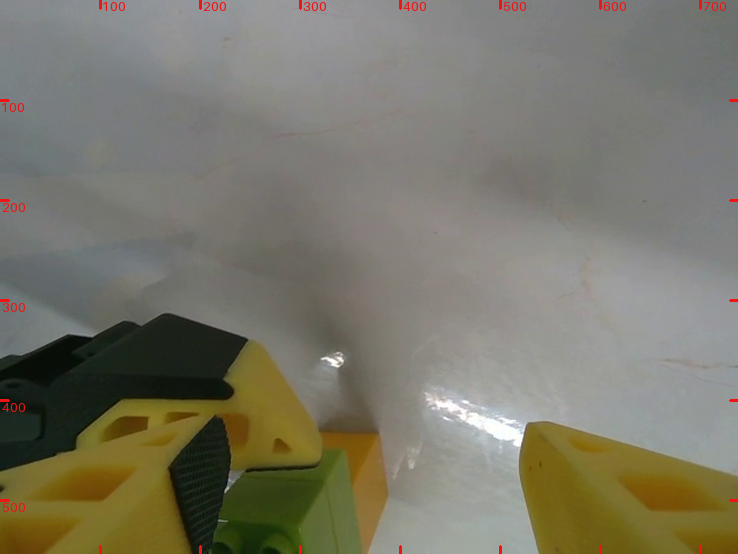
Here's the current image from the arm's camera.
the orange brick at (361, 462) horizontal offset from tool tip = 0.4cm to the left.
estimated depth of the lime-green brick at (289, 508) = 12.7cm.
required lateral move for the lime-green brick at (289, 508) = Left.
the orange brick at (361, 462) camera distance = 18.0cm.
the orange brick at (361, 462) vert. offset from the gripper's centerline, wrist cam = 7.4cm down.
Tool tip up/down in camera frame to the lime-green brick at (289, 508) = Down.
